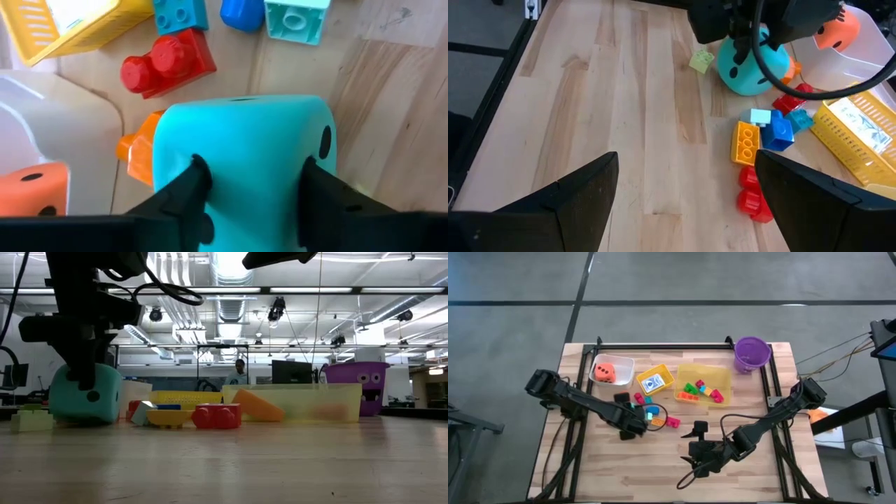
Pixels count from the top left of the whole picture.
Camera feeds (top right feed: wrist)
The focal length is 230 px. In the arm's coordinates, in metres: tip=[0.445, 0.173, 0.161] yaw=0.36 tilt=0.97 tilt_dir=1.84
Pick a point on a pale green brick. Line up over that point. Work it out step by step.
Pale green brick: pixel (701, 61)
Spot straight below the gripper: (659, 230)
Error right in the picture ≈ 0.062 m
Error up in the picture ≈ 0.267 m
Picture right, in the arm's axes = (cos(yaw), sin(yaw)) = (cos(0.36), sin(0.36)) = (0.936, 0.352)
Picture up, in the arm's axes = (-sin(yaw), cos(yaw)) = (-0.352, 0.936)
Move = error right × picture right + error up × picture up = 0.062 × (0.936, 0.352) + 0.267 × (-0.352, 0.936) = (-0.036, 0.272) m
New position = tip + move = (0.445, 0.173) + (-0.036, 0.272) = (0.409, 0.445) m
Length of the move = √((-0.036)² + 0.272²) = 0.274 m
Lined up already (within 0.02 m)? 0.274 ≥ 0.02, so no
